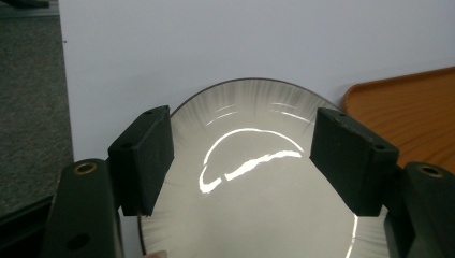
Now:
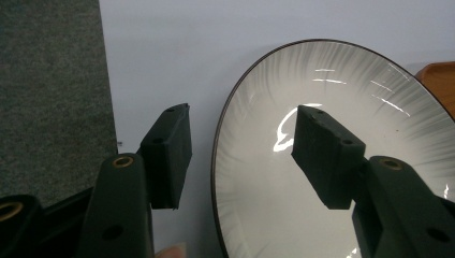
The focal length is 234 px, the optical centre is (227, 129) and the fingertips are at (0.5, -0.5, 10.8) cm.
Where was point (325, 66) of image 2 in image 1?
[251, 99]
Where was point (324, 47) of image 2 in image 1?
[245, 85]
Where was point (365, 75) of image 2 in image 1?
[288, 103]
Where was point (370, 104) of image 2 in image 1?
[298, 125]
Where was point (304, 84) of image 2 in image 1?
[234, 115]
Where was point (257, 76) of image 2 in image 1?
[186, 112]
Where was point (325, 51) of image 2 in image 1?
[247, 87]
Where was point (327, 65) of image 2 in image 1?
[253, 98]
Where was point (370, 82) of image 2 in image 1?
[293, 107]
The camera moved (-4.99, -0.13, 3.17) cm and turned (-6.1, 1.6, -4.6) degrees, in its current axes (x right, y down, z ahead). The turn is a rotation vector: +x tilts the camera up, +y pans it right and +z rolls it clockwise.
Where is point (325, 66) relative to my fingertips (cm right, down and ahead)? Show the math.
In image 1: (251, 99)
Lens distortion: small
Without the rotation = (251, 99) rotated by (6.1, -1.6, 4.6) degrees = (248, 75)
Disparity in x = 248 - 325 = -77 px
Pixels from centre = 248 - 227 = 21 px
Depth = (focal length · move right - pixels from centre · move ahead) / disparity = (234 · (-4.99) - 21 · 3.17) / (-77) = (-1167.66 - 66.57) / (-77) = -1234.23 / (-77) = 16.0 cm
Right of the camera = (x - centre x) · depth / focal length = (325 - 227) · 16.0 / 234 = 6.7 cm
Down from the camera = (y - centre y) · depth / focal length = (66 - 129) · 16.0 / 234 = -4.3 cm
Offset = (right, down, depth) - fingertips = (6.7, -4.3, 16.0) - (0.5, -0.5, 10.8) = (6.2, -3.8, 5.2) cm
Between the fingers? no
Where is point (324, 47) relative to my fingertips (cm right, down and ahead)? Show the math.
In image 1: (245, 85)
Lens distortion: small
Without the rotation = (245, 85) rotated by (6.1, -1.6, 4.6) degrees = (243, 60)
Disparity in x = 243 - 324 = -81 px
Pixels from centre = 243 - 227 = 16 px
Depth = (focal length · move right - pixels from centre · move ahead) / disparity = (234 · (-4.99) - 16 · 3.17) / (-81) = (-1167.66 - 50.72) / (-81) = -1218.38 / (-81) = 15.0 cm
Right of the camera = (x - centre x) · depth / focal length = (324 - 227) · 15.0 / 234 = 6.2 cm
Down from the camera = (y - centre y) · depth / focal length = (47 - 129) · 15.0 / 234 = -5.3 cm
Offset = (right, down, depth) - fingertips = (6.2, -5.3, 15.0) - (0.5, -0.5, 10.8) = (5.7, -4.8, 4.2) cm
Between the fingers? no
